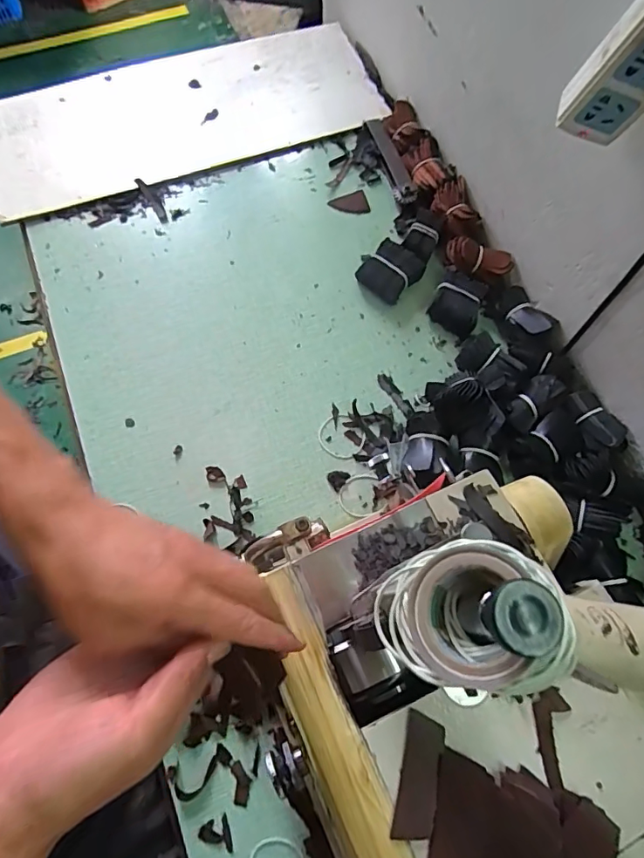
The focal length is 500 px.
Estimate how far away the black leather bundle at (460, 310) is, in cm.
60.8
